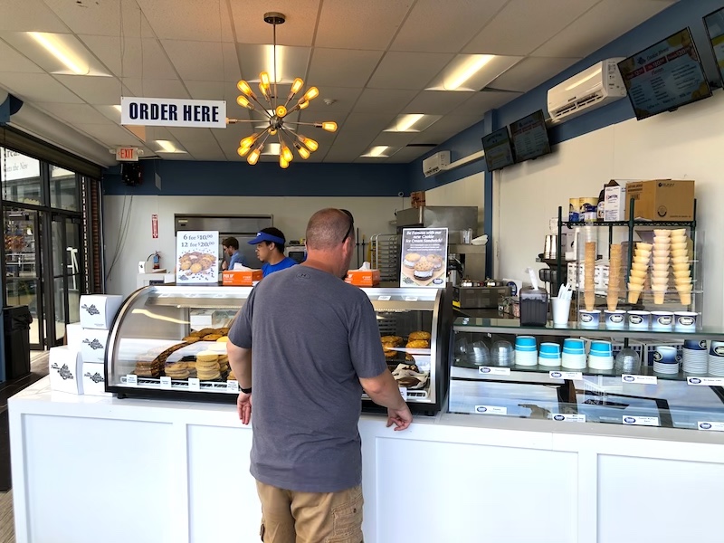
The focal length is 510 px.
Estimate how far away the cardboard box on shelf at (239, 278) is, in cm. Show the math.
Edges: (222, 277), (262, 277)
Actual size ≈ 20.8 cm
Apparent size = 262 - 222 = 40 px
Distance from the camera = focal length * actual size / apparent size = 510 * 20.8 / 40 = 265.2 cm
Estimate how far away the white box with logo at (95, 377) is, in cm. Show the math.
Edges: (94, 362), (94, 395)
Actual size ≈ 16.3 cm
Apparent size = 395 - 362 = 33 px
Distance from the camera = focal length * actual size / apparent size = 510 * 16.3 / 33 = 251.9 cm
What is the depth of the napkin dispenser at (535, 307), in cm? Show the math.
Edges: (532, 288), (532, 326)
Actual size ≈ 16.6 cm
Apparent size = 326 - 288 = 38 px
Distance from the camera = focal length * actual size / apparent size = 510 * 16.6 / 38 = 222.8 cm
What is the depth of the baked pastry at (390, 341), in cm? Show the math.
Edges: (381, 341), (403, 340)
Actual size ≈ 11.0 cm
Apparent size = sqrt((403 - 381)^2 + (341 - 340)^2) = 22 px
Distance from the camera = focal length * actual size / apparent size = 510 * 11.0 / 22 = 255.0 cm
